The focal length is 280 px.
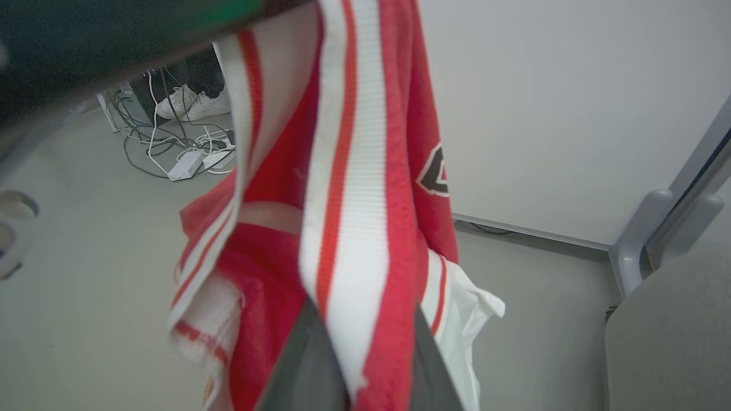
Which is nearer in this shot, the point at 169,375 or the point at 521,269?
the point at 169,375

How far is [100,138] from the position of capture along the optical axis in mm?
1523

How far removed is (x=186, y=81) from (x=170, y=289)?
1328 mm

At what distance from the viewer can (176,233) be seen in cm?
85.8

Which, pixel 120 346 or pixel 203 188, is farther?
pixel 203 188

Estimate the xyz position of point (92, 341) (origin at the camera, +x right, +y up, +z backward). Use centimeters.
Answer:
(-62.0, -31.7, -60.6)

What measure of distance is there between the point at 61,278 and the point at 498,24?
4.060ft

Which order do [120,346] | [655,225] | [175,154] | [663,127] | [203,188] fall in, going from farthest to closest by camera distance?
[175,154], [203,188], [120,346], [655,225], [663,127]

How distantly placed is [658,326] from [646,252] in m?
0.365

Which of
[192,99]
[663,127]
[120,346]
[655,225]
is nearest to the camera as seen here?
[663,127]

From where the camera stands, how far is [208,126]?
1.472 m

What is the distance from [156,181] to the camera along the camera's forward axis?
1.114 m

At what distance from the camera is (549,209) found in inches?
23.60

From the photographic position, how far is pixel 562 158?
20.66 inches

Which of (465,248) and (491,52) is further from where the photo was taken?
(465,248)

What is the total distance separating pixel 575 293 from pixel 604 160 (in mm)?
298

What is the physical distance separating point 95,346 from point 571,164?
108.1cm

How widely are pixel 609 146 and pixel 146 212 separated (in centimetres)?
130.1

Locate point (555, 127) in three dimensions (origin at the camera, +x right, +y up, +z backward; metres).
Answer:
(0.351, 0.138, -0.496)

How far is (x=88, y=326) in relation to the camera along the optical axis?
63.5 cm

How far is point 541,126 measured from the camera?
1.661 ft

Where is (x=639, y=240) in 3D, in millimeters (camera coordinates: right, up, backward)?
(575, -78, -552)

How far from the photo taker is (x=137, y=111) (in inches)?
58.53
